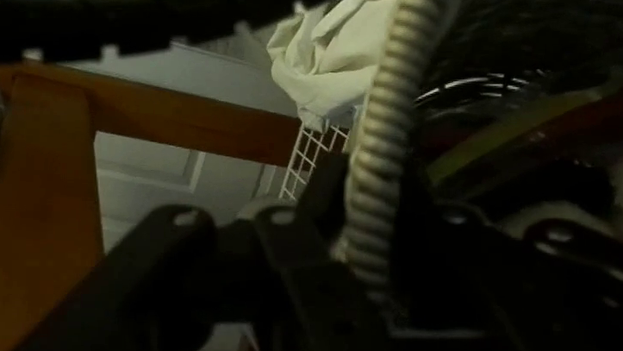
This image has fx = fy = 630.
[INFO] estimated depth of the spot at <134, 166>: 212.1 centimetres
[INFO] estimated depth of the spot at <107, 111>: 93.4 centimetres
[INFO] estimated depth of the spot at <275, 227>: 12.2 centimetres
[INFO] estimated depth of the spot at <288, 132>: 109.3 centimetres
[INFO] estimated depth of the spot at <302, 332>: 9.2 centimetres
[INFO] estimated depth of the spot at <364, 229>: 12.4 centimetres
